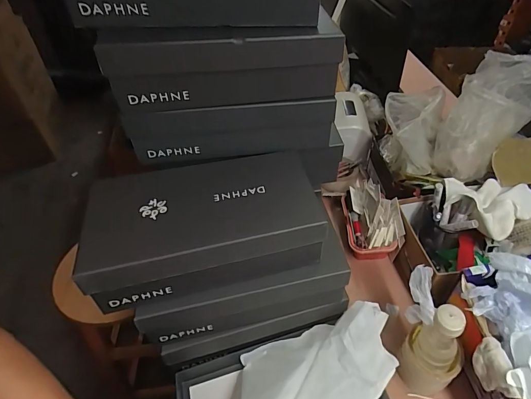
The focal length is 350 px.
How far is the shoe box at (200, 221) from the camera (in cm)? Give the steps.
Edge pixels: (74, 265), (324, 210)
Physical size ≈ 36.9 cm
Size in the image = √((324 - 74)² + (265 - 210)²) = 256 px
Depth = focal length × physical size / size in the image = 350 × 36.9 / 256 = 50.4 cm
